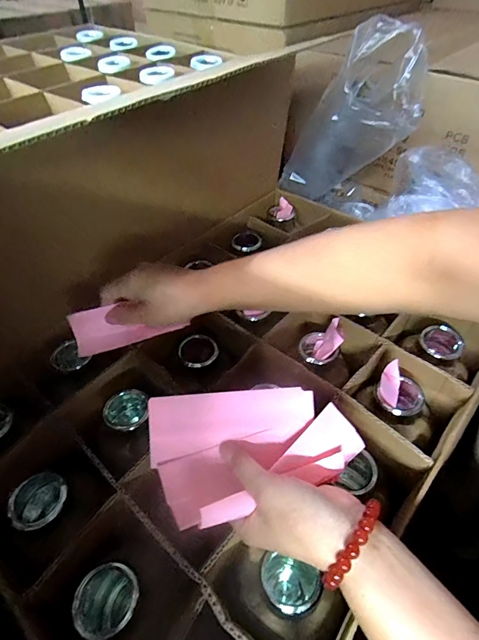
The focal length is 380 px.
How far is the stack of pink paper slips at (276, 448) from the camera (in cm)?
31.4
